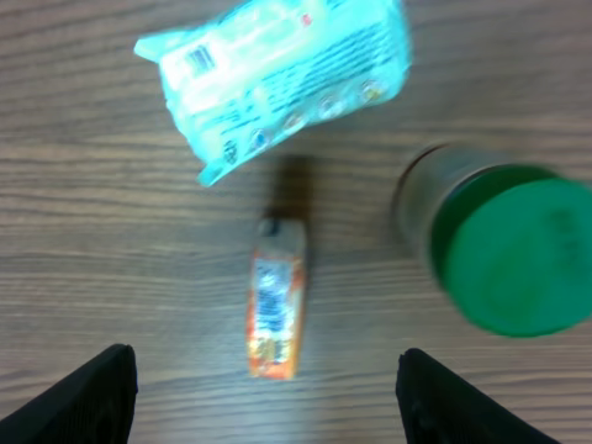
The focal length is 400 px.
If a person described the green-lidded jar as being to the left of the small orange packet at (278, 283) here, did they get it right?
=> no
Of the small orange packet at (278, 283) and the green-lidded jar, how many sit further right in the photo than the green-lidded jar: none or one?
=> none
